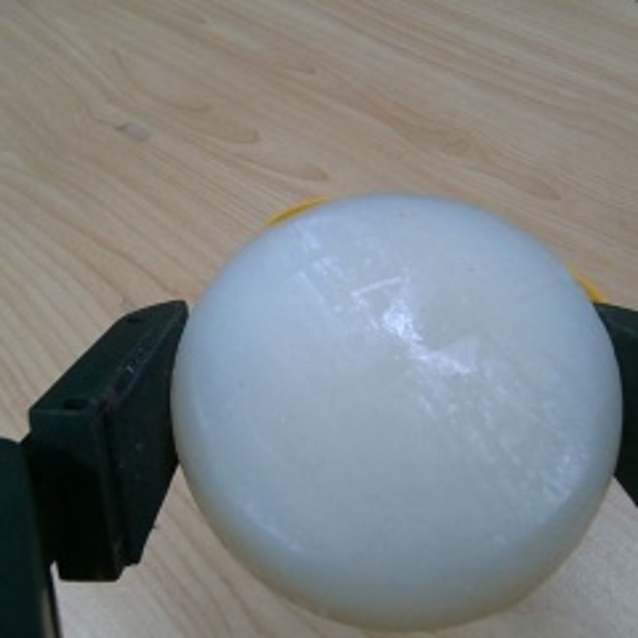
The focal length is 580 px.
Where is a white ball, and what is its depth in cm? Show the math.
Pixel: (397, 410)
Edges: (241, 253), (553, 565)
Size in pixels = √((553 - 241)² + (565 - 253)²) = 441 px
Physical size ≈ 6.0 cm
Depth = focal length · physical size / size in pixels = 580 · 6.0 / 441 = 7.9 cm
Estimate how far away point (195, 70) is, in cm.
35.2
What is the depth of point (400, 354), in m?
0.075
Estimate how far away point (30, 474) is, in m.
0.063
